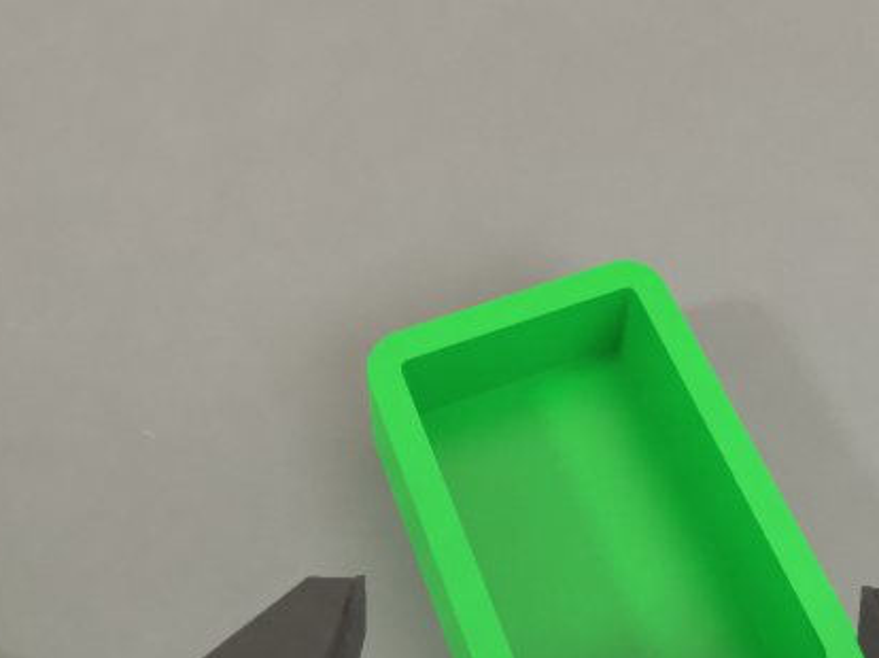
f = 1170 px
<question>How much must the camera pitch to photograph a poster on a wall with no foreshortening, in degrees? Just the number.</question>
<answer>62</answer>
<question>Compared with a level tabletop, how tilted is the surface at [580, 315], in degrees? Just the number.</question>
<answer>90</answer>
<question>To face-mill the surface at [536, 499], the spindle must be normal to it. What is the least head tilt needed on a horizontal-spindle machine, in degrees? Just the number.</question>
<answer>90</answer>
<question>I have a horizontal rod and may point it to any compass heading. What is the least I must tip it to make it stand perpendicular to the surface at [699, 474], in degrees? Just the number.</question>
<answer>0</answer>
